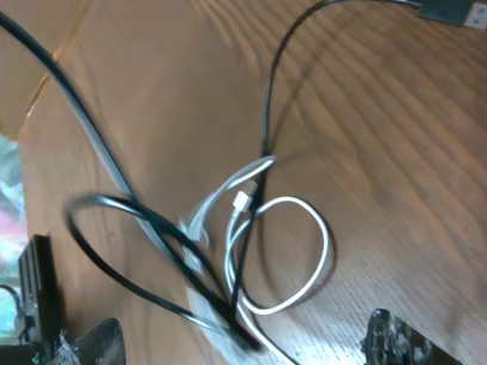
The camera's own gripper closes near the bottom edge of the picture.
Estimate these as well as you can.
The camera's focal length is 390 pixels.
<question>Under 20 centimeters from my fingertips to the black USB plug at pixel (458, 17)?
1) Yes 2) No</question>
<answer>2</answer>
